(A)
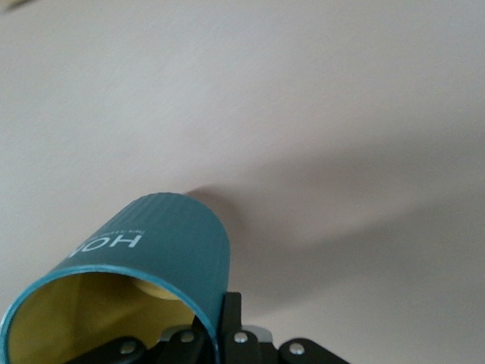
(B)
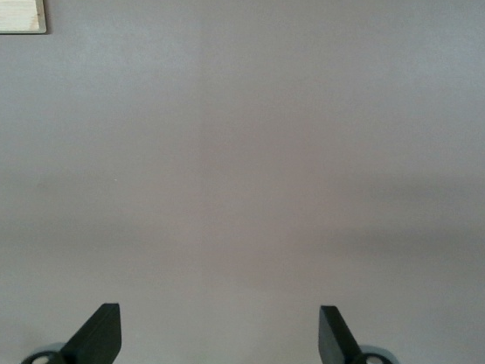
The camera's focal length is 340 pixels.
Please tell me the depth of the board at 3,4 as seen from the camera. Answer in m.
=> About 0.498 meters
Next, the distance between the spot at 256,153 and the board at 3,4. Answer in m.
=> About 0.427 meters
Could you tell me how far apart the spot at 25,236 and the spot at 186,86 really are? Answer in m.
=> About 0.388 meters
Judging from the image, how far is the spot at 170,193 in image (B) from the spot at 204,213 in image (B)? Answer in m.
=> About 0.065 meters
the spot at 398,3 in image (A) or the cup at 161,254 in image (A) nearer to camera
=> The cup at 161,254 in image (A)
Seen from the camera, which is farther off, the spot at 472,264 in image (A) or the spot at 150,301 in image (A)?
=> The spot at 472,264 in image (A)
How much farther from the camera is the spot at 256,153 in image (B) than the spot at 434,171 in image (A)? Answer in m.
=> 0.287 meters
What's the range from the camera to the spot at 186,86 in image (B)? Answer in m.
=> About 0.510 meters
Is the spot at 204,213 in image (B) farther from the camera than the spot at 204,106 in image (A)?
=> Yep
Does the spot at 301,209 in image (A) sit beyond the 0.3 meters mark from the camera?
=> Nope
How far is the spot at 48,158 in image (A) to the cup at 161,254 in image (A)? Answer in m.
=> About 0.185 meters
